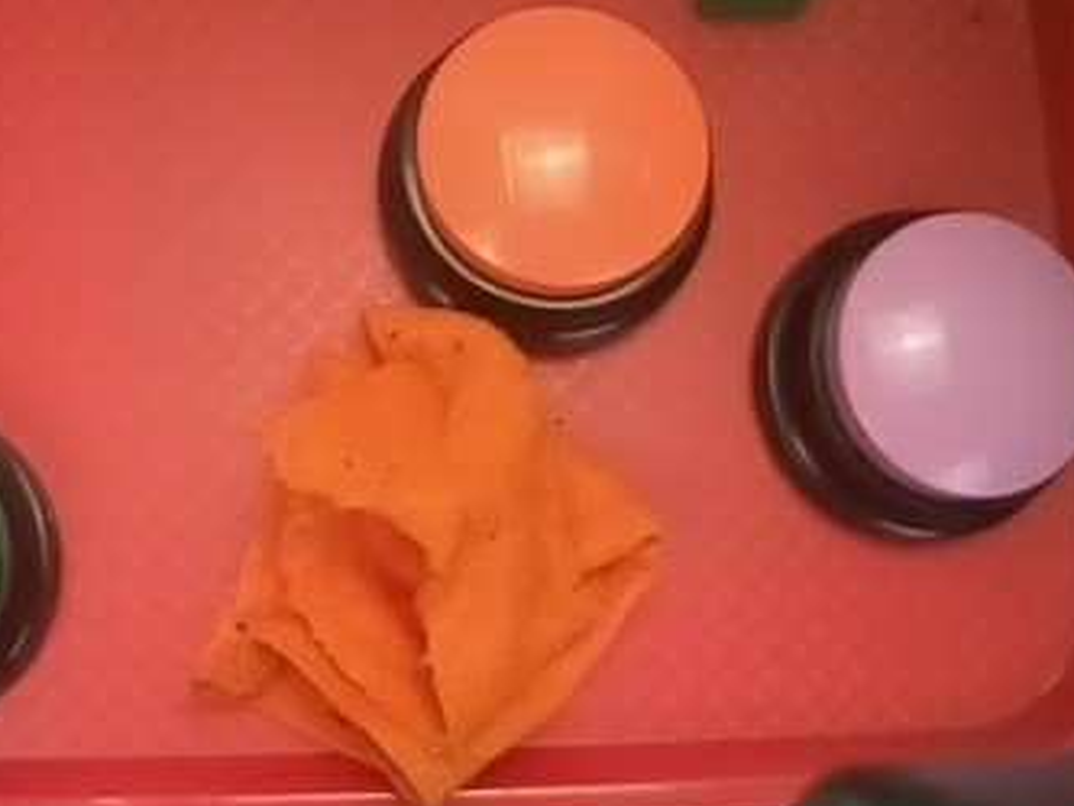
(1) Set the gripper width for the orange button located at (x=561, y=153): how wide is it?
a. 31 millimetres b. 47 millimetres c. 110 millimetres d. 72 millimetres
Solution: d. 72 millimetres
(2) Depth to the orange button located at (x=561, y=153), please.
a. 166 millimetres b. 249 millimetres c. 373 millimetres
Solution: b. 249 millimetres
